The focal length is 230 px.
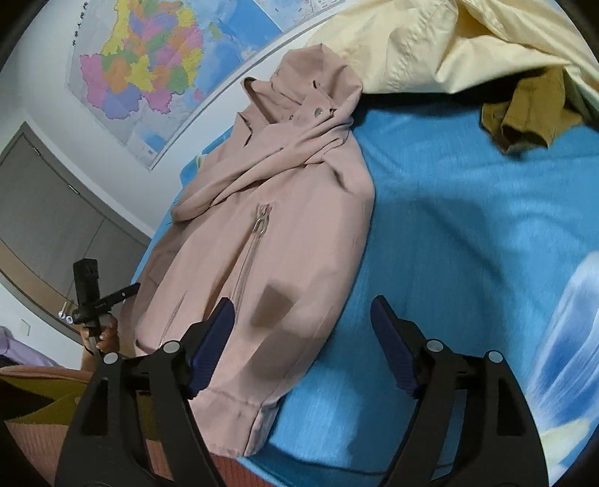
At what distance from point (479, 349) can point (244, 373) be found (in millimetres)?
131

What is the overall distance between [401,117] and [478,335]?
0.206 metres

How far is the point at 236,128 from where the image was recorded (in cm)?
43.9

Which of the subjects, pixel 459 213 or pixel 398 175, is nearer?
pixel 459 213

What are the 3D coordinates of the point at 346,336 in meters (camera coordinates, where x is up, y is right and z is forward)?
(-0.052, 0.026, 0.118)

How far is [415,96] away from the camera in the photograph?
17.6 centimetres

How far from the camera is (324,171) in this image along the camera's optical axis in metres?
0.183

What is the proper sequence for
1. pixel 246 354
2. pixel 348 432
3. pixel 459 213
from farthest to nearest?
pixel 246 354
pixel 459 213
pixel 348 432

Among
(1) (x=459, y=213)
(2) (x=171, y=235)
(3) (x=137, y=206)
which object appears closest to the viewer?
(1) (x=459, y=213)

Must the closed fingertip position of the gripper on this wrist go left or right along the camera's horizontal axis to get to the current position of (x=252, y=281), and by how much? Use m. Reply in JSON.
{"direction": "left", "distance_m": 0.036}

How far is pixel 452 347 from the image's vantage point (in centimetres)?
8.0

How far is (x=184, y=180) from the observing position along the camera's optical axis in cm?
70.9

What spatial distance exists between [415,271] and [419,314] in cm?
2.5

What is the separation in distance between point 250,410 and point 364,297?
9.7 centimetres

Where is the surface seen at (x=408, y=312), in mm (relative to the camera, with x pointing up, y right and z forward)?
(-36, 56, 104)

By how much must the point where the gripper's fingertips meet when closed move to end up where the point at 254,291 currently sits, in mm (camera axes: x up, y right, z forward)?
(1, -34, 33)

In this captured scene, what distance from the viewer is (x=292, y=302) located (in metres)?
0.136

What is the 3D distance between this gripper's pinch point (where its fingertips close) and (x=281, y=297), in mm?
19

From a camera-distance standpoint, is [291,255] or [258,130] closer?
[291,255]

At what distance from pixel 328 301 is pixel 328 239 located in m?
0.038

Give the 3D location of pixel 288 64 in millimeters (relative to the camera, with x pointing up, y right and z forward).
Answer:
(219, -14, 222)

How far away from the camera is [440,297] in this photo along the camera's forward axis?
0.318 ft

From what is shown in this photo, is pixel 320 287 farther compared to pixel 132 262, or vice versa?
pixel 132 262

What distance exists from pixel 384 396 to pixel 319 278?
75mm

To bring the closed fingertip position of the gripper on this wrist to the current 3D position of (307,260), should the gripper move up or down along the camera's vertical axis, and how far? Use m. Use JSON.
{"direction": "up", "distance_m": 0.025}

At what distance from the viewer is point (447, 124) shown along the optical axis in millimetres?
150

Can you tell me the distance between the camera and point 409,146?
166 millimetres
